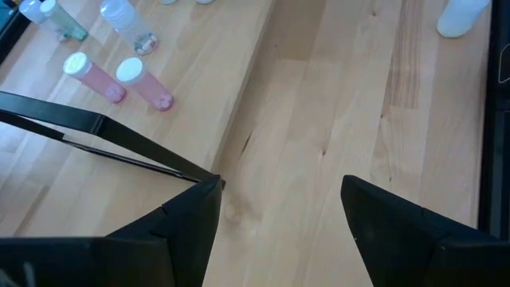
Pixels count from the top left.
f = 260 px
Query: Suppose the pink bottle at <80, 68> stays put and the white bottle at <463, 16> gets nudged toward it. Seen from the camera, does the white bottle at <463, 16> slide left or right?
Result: Left.
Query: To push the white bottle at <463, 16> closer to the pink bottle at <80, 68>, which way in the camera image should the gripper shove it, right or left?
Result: Left.
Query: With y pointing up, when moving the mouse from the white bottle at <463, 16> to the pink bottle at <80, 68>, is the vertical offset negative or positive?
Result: Negative.
